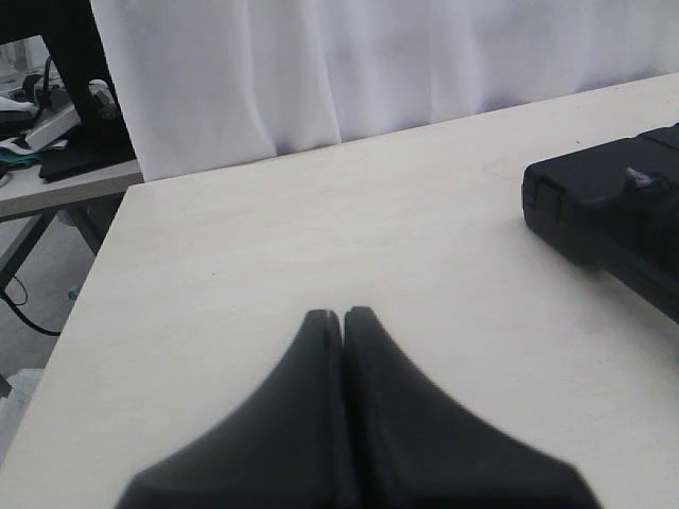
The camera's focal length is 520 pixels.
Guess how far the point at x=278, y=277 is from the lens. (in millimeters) 460 mm
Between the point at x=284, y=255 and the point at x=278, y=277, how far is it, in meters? 0.033 m
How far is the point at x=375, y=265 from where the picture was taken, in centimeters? 45.0 cm
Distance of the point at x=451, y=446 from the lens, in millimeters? 62 mm
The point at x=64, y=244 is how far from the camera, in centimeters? 200.6 cm
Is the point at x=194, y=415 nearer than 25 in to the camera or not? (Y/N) Y
